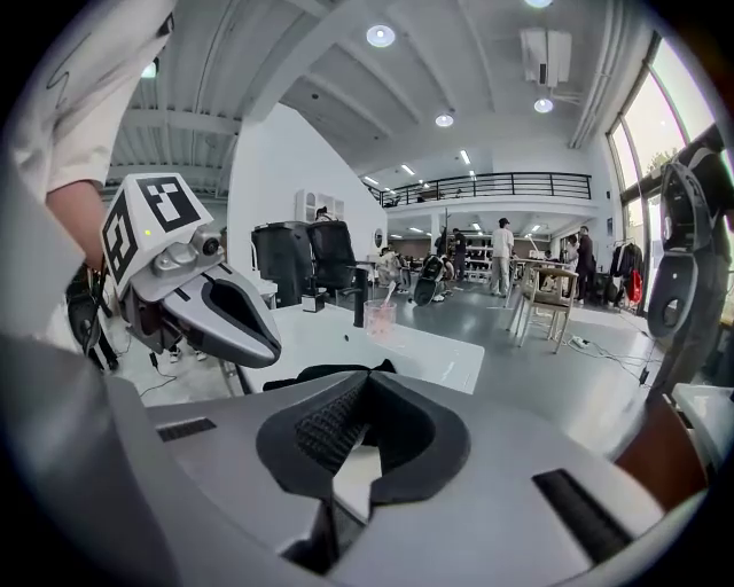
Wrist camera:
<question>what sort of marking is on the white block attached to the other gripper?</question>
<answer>black and white square tag markers</answer>
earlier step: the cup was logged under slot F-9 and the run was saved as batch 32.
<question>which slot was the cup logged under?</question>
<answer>slot F-9</answer>
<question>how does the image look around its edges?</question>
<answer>it's a wide fisheye view that bends things and fades to black at the corners.</answer>
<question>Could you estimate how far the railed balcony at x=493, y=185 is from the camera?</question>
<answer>Roughly 3.89 m.</answer>
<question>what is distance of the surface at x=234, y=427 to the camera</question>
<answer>That's 0.04 m.</answer>
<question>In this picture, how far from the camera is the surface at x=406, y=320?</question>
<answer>Roughly 2.05 m.</answer>
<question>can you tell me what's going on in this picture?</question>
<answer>a fisheye view over a gripper's jaws shows a second gripper with tags by a white table, in a big bright workspace with chairs and people in the background.</answer>
